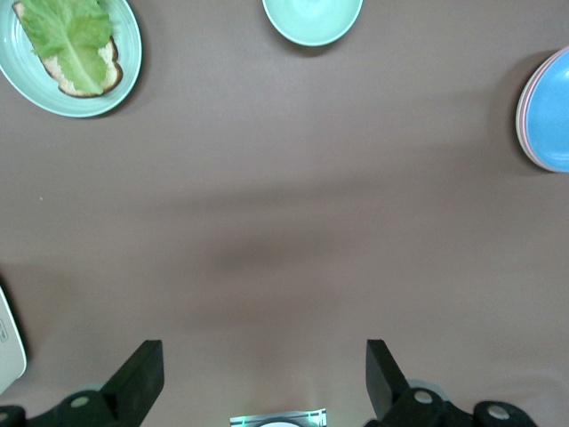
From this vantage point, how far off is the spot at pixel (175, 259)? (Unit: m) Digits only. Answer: 0.589
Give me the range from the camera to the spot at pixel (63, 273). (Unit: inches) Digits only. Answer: 23.0
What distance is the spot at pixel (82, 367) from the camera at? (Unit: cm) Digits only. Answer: 63.9
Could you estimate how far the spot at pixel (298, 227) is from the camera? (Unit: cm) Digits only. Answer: 58.6
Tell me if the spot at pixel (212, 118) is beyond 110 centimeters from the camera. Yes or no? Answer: No.
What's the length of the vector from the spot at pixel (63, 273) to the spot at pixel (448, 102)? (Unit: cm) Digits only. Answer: 69.8
